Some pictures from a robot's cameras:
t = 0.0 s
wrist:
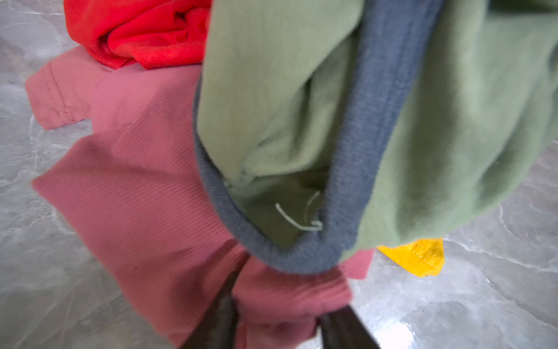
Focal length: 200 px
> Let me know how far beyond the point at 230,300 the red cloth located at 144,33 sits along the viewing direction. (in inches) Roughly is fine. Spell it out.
Three inches
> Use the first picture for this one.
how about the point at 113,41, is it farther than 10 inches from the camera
No
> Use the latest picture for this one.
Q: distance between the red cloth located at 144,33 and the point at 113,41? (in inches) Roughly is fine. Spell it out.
One inch
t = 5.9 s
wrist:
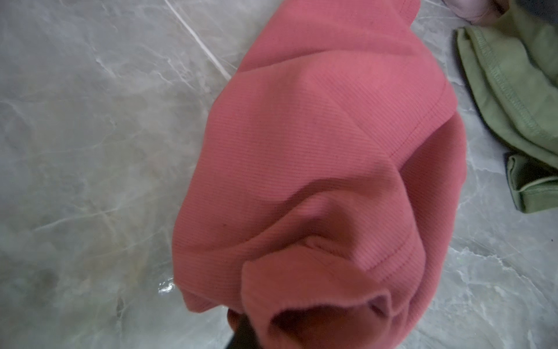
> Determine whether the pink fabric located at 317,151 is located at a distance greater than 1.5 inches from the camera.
Yes
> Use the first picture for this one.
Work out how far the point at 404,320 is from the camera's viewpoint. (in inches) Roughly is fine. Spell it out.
Six inches
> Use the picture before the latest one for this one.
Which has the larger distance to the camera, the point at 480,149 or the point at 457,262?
The point at 457,262
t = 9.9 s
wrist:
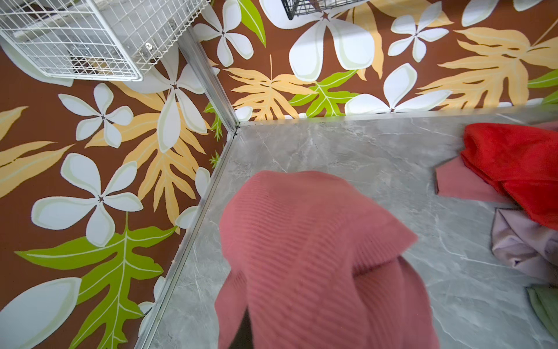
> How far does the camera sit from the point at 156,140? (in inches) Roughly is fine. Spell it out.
Seventeen inches
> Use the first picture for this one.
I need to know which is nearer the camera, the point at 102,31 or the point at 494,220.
The point at 102,31
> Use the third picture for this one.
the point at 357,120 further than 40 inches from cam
No
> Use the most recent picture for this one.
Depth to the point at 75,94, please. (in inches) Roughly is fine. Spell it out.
Eleven inches
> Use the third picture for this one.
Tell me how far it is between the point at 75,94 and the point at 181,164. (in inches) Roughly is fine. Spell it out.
Nine inches
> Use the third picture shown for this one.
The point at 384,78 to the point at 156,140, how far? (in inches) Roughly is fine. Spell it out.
Twenty-one inches
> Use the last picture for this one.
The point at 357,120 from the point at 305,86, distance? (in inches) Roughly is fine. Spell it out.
Six inches
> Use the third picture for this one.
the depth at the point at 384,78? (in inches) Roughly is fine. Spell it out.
Eighteen inches
